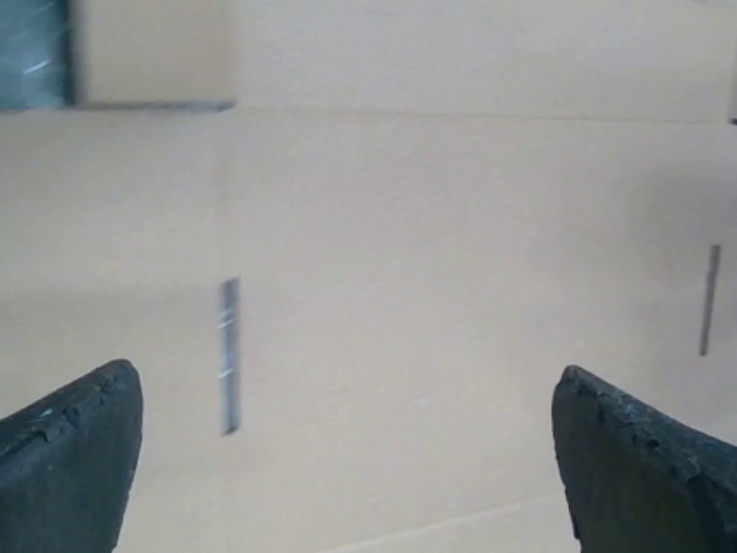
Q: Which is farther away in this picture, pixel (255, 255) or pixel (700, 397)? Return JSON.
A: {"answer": "pixel (700, 397)"}
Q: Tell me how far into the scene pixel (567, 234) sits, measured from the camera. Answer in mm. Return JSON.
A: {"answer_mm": 338}
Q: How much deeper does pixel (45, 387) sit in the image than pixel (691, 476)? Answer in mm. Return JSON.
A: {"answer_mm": 161}
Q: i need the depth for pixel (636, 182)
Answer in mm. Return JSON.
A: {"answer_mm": 351}
